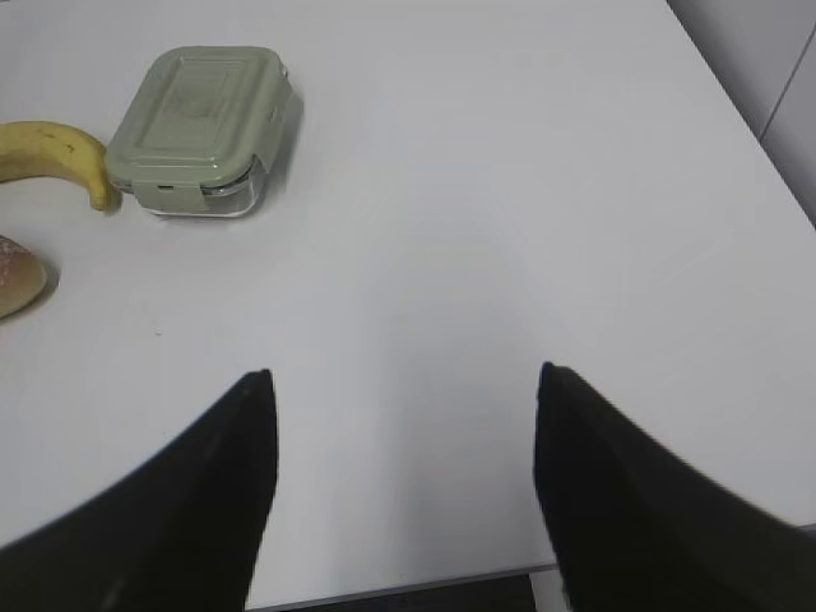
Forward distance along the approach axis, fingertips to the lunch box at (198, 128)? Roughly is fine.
Measured along the approach axis, the fingertips are short of the lunch box at (198, 128) by 0.32 m.
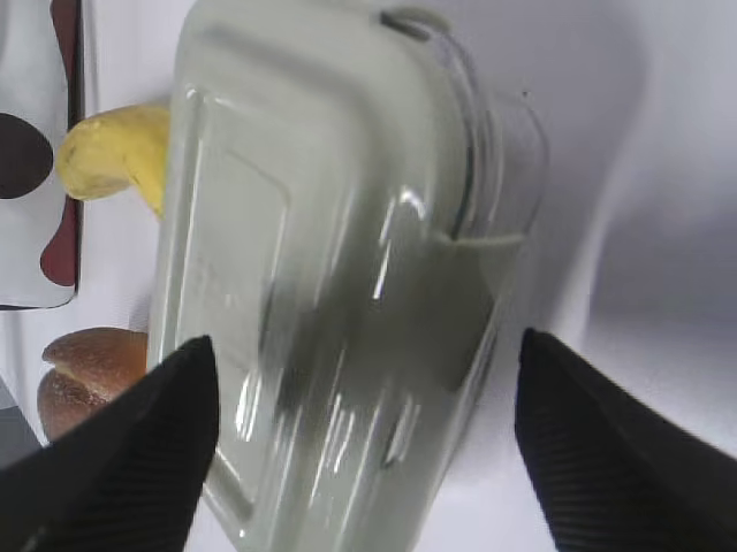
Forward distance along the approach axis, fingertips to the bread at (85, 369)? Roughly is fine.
Measured along the approach axis, the fingertips are short of the bread at (85, 369) by 0.13 m.
